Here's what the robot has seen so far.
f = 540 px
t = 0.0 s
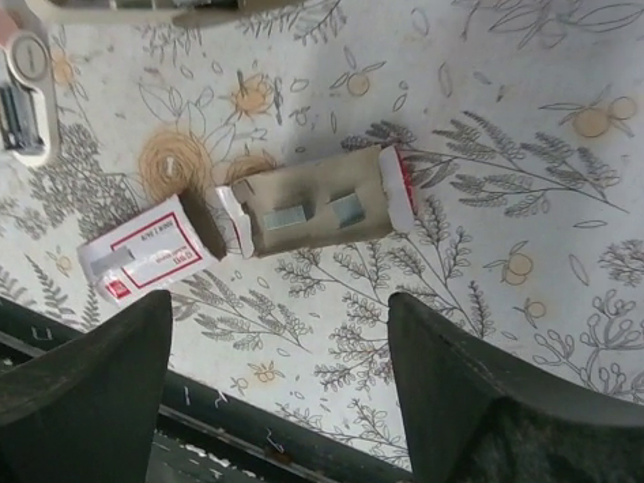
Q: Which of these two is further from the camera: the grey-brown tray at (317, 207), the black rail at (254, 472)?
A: My answer is the black rail.
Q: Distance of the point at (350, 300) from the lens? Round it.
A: 25 centimeters.
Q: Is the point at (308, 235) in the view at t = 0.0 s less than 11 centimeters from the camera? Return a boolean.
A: False
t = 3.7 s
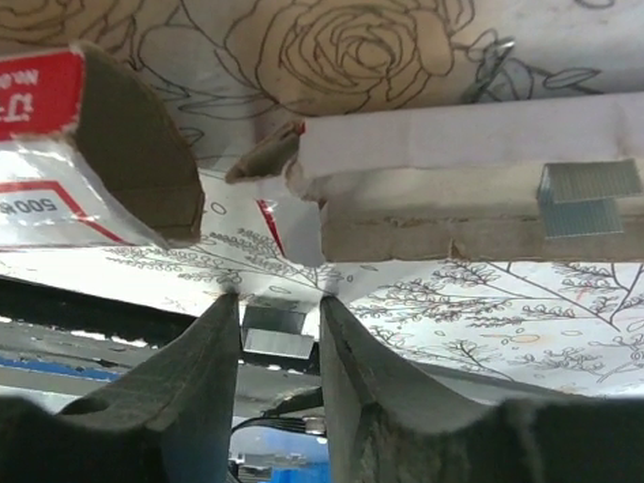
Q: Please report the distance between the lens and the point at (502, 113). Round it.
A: Around 7 centimeters.
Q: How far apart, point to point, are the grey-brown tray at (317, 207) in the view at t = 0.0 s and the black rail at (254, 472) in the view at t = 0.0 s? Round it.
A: Somewhere around 15 centimeters.
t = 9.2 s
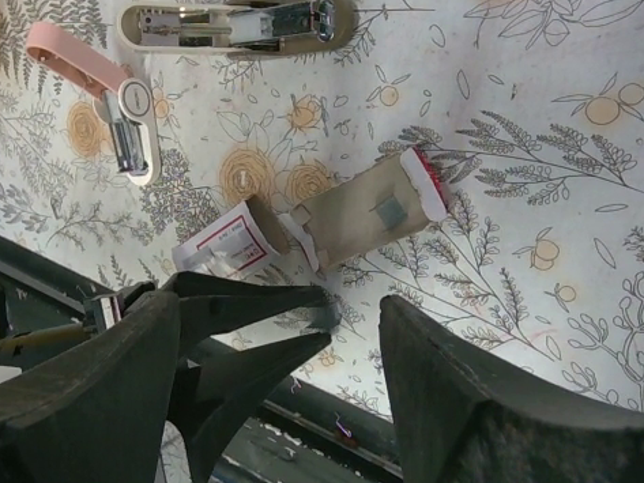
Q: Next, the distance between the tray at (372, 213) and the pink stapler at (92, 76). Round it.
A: Straight line: 18 centimeters.
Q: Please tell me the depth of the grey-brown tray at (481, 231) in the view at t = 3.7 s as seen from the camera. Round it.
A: Close to 10 centimeters.
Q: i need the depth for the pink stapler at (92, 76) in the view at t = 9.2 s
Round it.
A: I'd say 29 centimeters.
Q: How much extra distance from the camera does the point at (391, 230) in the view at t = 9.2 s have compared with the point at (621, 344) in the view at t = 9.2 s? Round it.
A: Around 4 centimeters, I think.
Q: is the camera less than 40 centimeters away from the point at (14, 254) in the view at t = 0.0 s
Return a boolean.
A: True
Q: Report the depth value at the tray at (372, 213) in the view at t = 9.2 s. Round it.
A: Somewhere near 27 centimeters.
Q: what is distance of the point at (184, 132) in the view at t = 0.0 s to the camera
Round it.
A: It's about 25 centimeters away.
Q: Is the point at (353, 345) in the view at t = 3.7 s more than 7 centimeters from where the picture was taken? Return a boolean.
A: True
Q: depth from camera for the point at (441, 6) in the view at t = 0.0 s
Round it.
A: The point at (441, 6) in the view at t = 0.0 s sits about 21 centimeters away.
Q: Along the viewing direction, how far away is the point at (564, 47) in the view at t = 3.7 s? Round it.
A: The point at (564, 47) in the view at t = 3.7 s sits about 7 centimeters away.
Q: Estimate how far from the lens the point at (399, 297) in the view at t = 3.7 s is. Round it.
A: Looks like 15 centimeters.
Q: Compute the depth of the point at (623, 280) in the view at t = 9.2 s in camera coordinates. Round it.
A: Roughly 22 centimeters from the viewpoint.
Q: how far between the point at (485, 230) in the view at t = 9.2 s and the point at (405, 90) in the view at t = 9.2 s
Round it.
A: Roughly 7 centimeters in a straight line.
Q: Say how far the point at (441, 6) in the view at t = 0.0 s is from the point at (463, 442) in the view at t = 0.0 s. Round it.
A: Roughly 17 centimeters in a straight line.
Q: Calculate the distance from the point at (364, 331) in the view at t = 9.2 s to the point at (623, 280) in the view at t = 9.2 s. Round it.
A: About 12 centimeters, straight-line.
